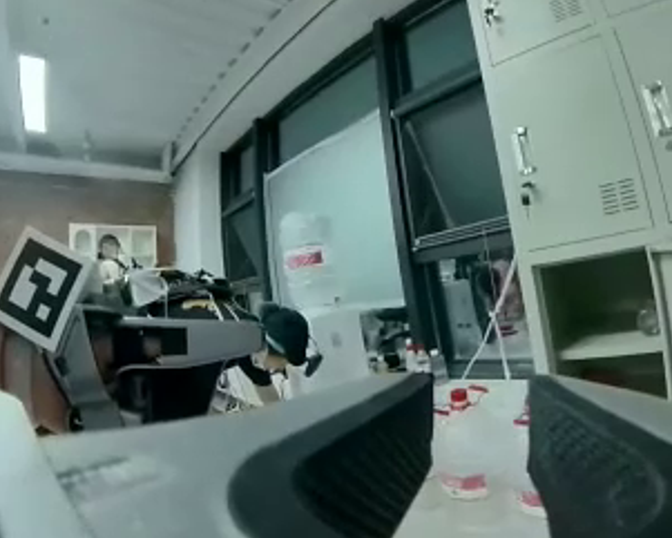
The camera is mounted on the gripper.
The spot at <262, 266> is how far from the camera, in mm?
That's 3230 mm.
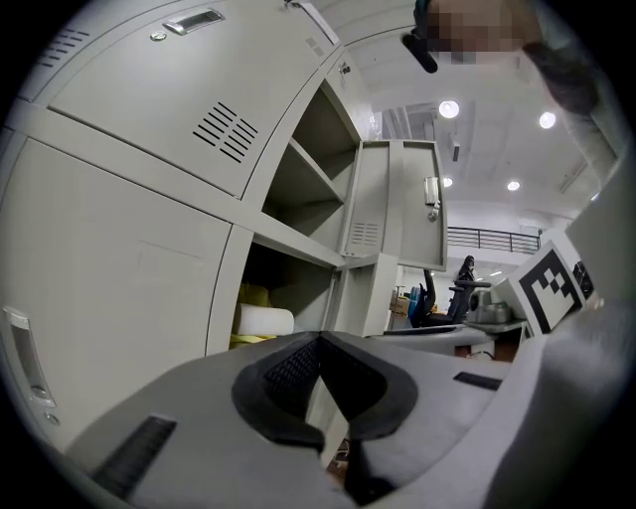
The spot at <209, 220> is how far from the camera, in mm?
That's 138 mm.
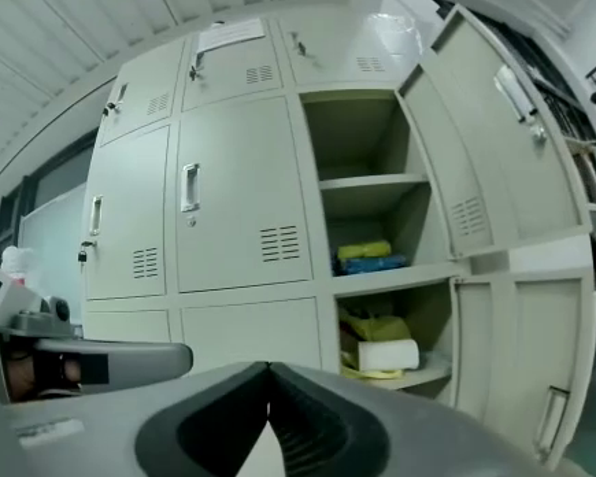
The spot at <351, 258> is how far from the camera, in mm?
That's 643 mm.
